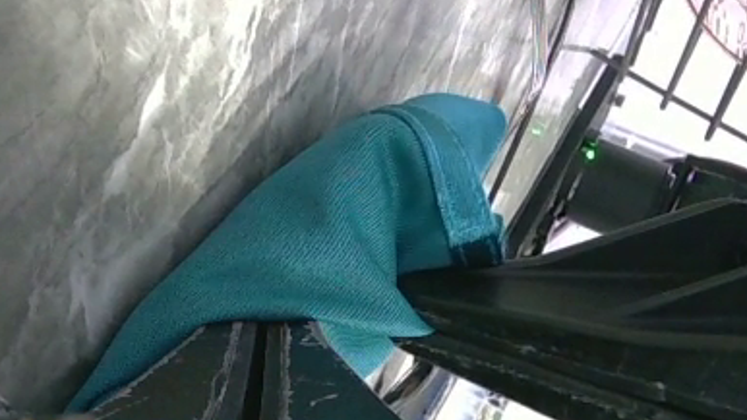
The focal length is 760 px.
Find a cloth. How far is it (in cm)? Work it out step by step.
Position in the image: (384, 202)
Endpoints: (242, 202), (368, 373)
Span in the image = sqrt((368 - 242)**2 + (373 - 202)**2) = 212 px
Real span ~ 3.9 cm
Depth = focal length * real span / span in the image = 760 * 3.9 / 212 = 14.0 cm
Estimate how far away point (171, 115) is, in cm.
11.2
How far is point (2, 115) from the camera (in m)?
0.084
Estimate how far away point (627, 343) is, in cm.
11.5
